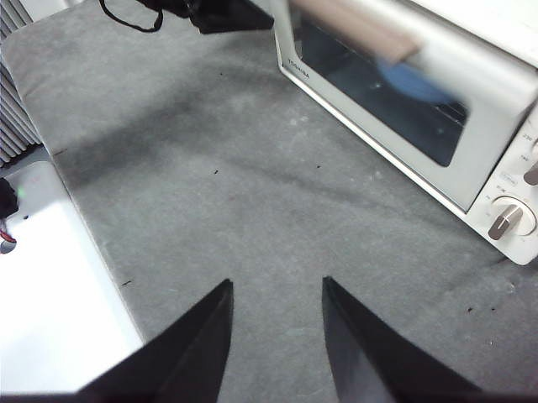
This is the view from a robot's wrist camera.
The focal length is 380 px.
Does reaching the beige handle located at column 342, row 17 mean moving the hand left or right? right
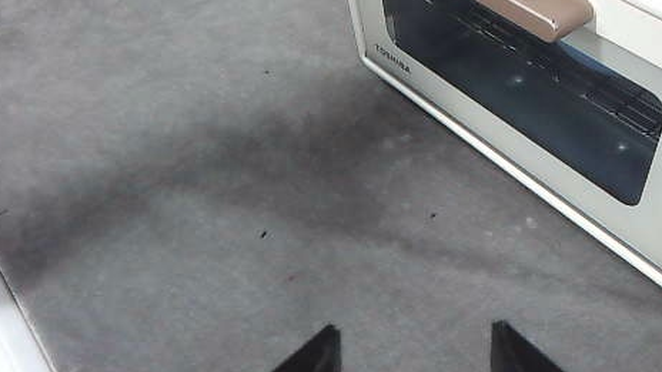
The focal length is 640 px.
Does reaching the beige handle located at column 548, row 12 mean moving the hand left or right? right
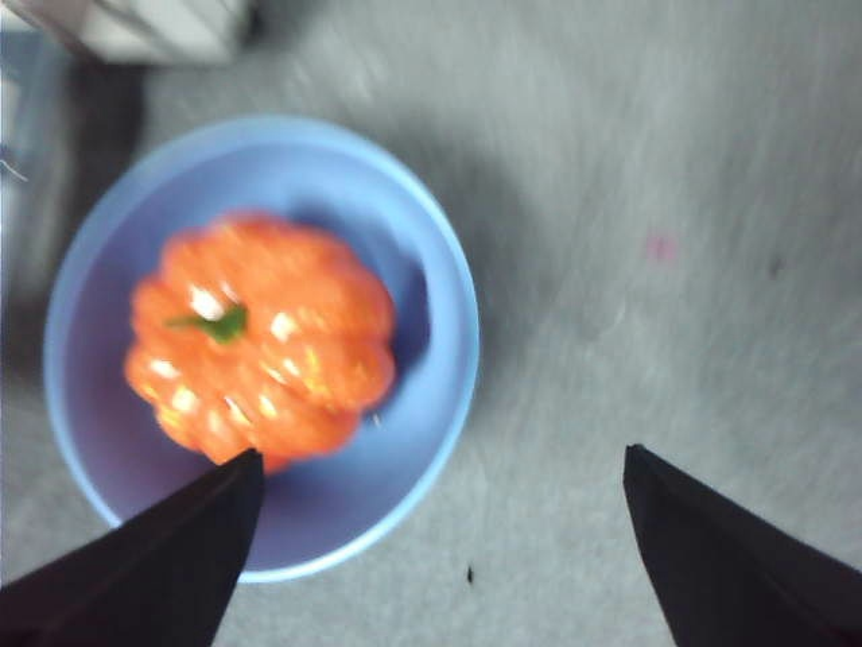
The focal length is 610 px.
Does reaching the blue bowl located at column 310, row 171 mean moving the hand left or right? left
